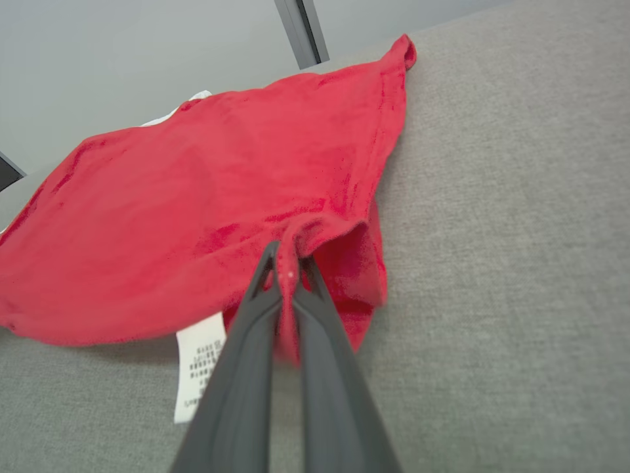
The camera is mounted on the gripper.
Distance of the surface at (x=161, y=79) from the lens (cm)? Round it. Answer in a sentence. The z-distance from the camera to the surface at (x=161, y=79) is 69 cm.
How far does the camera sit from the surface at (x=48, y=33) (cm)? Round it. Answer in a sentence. The depth of the surface at (x=48, y=33) is 62 cm.
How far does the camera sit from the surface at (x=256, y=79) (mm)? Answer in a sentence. The z-distance from the camera to the surface at (x=256, y=79) is 671 mm.
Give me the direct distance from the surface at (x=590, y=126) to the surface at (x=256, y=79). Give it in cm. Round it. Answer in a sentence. Measured in 3D, the distance from the surface at (x=590, y=126) to the surface at (x=256, y=79) is 64 cm.
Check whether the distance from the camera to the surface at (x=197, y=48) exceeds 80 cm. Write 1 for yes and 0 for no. 0
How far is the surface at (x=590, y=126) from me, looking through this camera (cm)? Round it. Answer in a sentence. From the lens, the surface at (x=590, y=126) is about 17 cm away.
